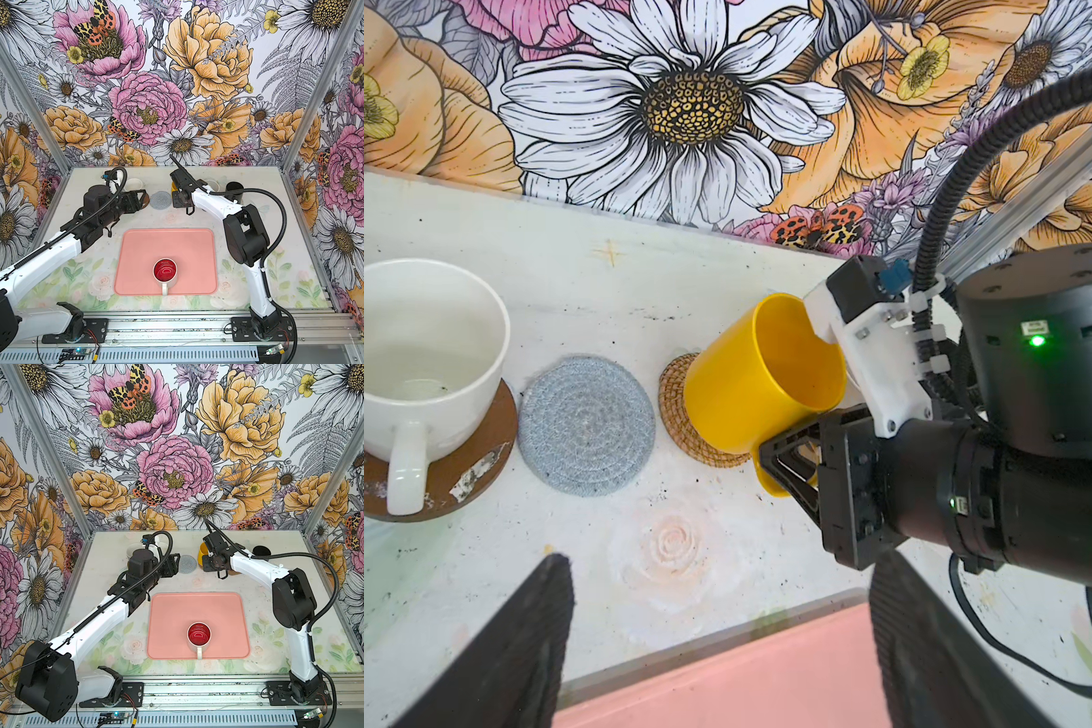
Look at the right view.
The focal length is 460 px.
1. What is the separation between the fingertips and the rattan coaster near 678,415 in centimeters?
30.6 centimeters
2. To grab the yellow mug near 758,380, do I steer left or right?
right
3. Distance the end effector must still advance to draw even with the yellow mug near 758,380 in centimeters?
18.7 centimeters
